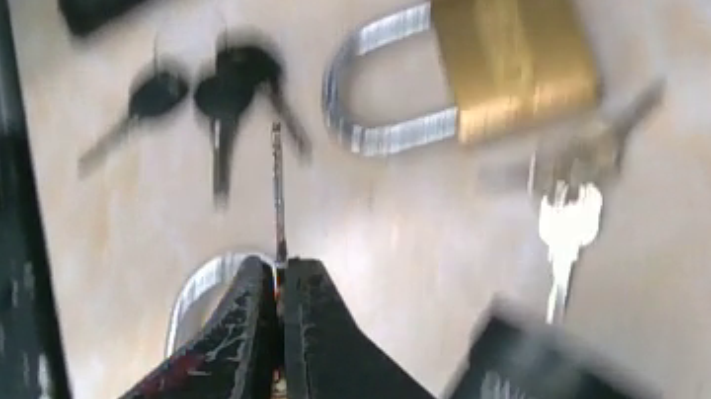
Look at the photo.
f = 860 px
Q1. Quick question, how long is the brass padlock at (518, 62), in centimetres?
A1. 10.1 cm.

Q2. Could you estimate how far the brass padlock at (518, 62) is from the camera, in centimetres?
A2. 30.6 cm.

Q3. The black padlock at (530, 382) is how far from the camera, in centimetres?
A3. 24.7 cm.

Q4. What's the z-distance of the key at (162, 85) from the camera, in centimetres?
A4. 37.9 cm.

